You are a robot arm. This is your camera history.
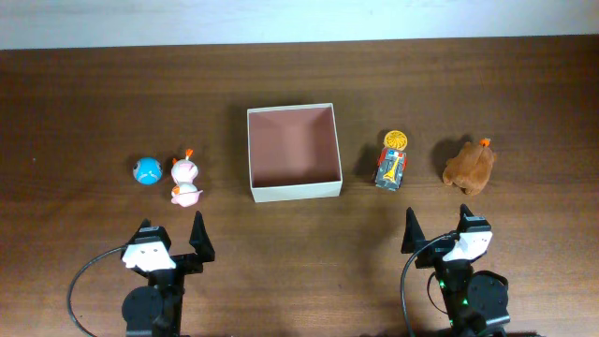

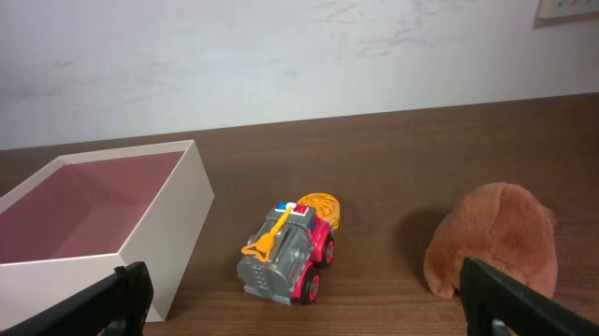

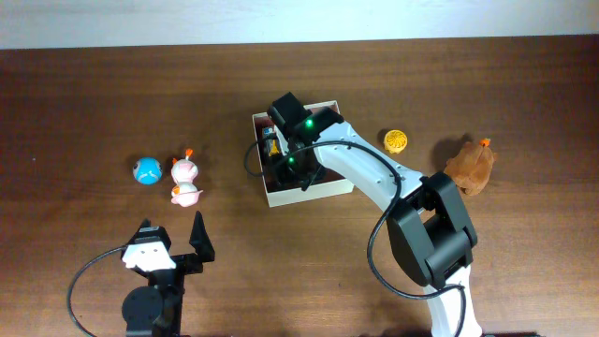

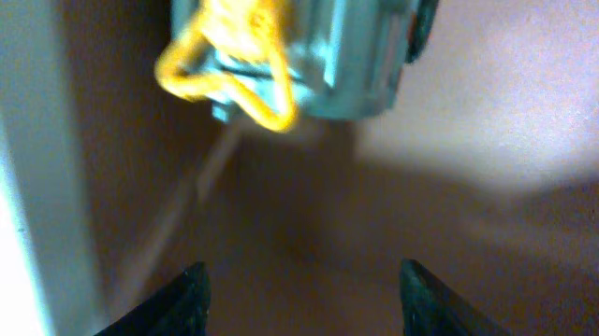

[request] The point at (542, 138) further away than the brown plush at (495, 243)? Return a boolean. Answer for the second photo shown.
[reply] True
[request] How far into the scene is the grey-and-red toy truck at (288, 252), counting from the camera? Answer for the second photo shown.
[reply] It's about 25 cm away.
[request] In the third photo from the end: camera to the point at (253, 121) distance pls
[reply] Depth: 65 cm.
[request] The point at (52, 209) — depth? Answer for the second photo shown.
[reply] Looks like 38 cm.
